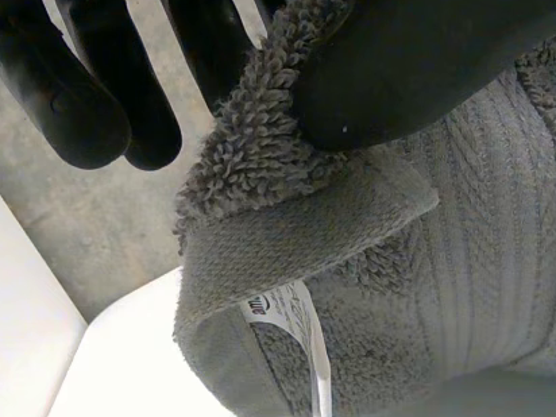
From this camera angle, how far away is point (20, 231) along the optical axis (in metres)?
0.606

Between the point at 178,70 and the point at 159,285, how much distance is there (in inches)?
10.14

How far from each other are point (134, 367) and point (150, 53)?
1.123ft

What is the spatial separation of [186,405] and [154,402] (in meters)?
0.039

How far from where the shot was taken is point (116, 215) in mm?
641

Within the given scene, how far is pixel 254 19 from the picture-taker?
598mm

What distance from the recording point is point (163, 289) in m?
0.620

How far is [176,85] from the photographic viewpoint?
0.607 metres

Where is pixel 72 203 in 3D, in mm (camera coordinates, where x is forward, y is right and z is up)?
(630, -250, 6)

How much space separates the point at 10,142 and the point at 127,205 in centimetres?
15.7

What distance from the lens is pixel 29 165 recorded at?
612mm

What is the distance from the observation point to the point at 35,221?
630mm

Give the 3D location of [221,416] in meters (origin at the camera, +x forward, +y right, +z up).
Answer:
(0.363, -0.038, -0.139)

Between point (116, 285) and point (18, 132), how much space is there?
0.222 meters

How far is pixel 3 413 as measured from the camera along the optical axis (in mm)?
430

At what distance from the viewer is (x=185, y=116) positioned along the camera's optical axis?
2.029 ft

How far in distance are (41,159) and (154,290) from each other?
20.7cm

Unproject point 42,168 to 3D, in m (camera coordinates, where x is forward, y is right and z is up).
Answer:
(0.614, -0.282, 0.048)
